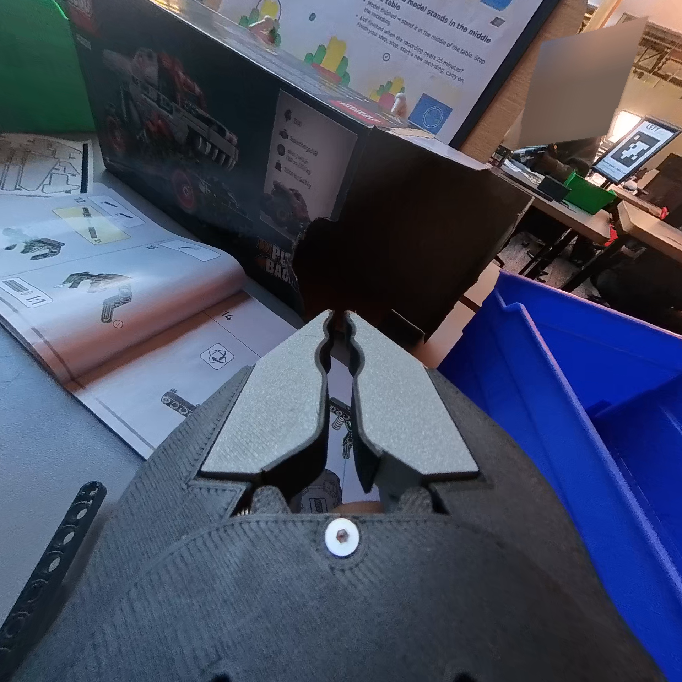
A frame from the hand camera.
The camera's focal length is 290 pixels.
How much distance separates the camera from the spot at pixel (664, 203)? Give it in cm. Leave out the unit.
309.1

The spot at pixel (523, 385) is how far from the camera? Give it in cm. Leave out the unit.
15.1

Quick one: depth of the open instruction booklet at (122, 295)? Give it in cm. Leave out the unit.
16.6

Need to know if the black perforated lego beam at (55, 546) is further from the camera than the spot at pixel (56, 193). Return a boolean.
False

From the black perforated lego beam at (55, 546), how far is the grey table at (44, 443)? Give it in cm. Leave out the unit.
5.3

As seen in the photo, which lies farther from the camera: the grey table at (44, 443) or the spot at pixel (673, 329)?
spot at pixel (673, 329)

